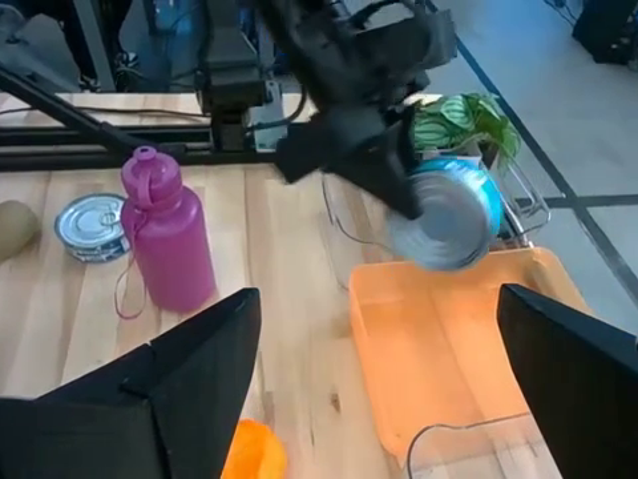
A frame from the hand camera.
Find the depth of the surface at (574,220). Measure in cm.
183 cm
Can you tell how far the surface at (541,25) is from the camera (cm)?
319 cm
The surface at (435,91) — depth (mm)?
2420 mm
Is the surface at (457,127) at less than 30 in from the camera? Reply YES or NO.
YES
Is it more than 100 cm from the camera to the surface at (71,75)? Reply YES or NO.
YES
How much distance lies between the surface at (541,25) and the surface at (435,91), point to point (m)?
1.53 m
